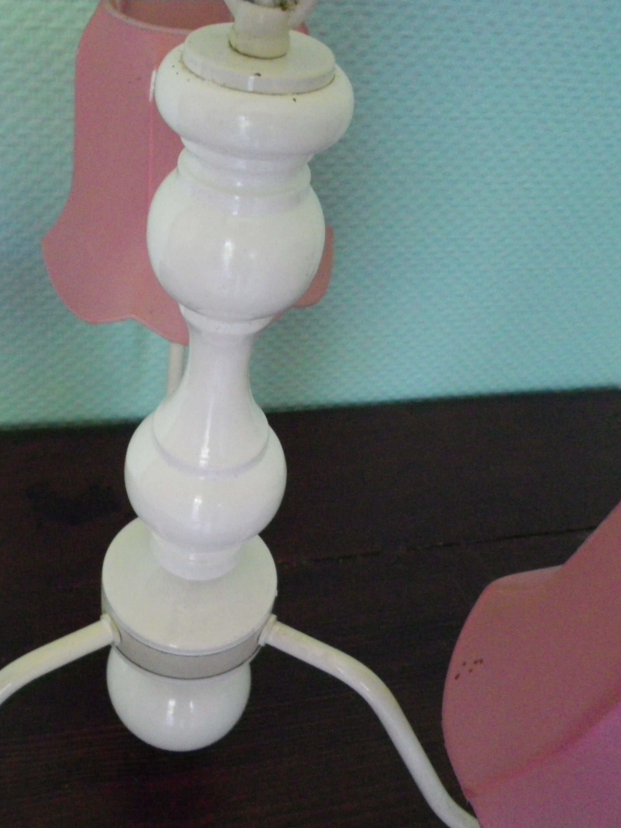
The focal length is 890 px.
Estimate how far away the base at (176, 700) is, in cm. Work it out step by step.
Opposite edges: (108, 691), (249, 691)
Physical size: about 6.1 cm
Size in pixels = 249 - 108 = 141 px
Depth = focal length * physical size / size in pixels = 890 * 6.1 / 141 = 38.5 cm
